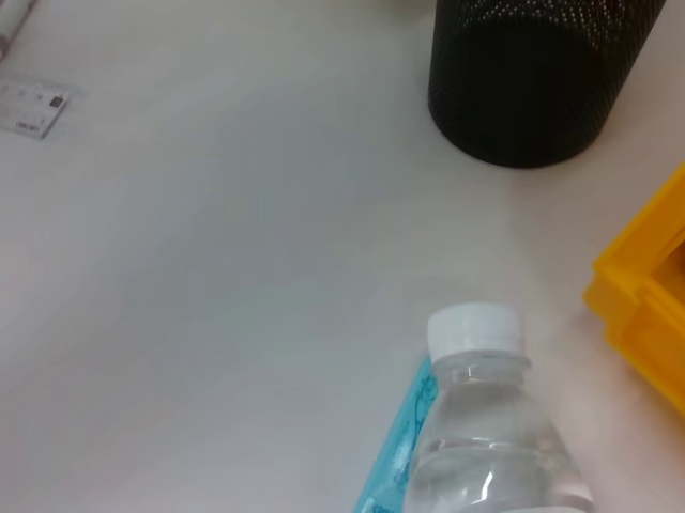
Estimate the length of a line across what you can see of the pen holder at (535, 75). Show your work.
Physical size ≈ 7.5 cm
Edge pixels: (429, 84), (623, 84)
Size in pixels = 623 - 429 = 194 px
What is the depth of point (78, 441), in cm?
23.5
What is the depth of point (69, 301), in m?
0.259
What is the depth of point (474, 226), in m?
0.265
